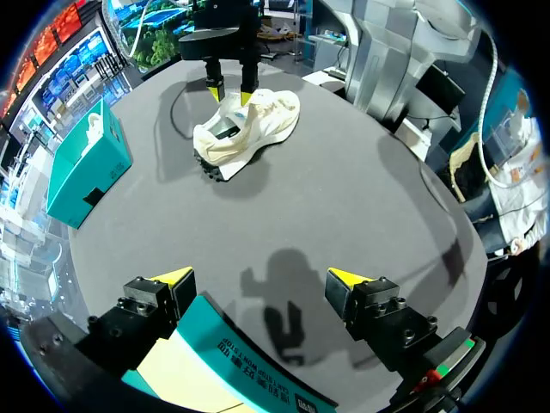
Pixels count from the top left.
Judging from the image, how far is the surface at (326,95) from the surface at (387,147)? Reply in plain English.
As the crow flies, the surface at (326,95) to the surface at (387,147) is 24.7 cm.
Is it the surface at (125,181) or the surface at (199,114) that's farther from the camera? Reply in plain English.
Out of the surface at (125,181) and the surface at (199,114), the one further from the camera is the surface at (199,114).
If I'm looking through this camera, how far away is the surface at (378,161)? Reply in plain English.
The range from the camera to the surface at (378,161) is 37.1 cm.
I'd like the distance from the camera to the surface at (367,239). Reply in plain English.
The range from the camera to the surface at (367,239) is 30.6 cm.
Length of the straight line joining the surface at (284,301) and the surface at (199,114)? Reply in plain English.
The surface at (199,114) lies at a distance from the surface at (284,301) of about 51.6 cm.
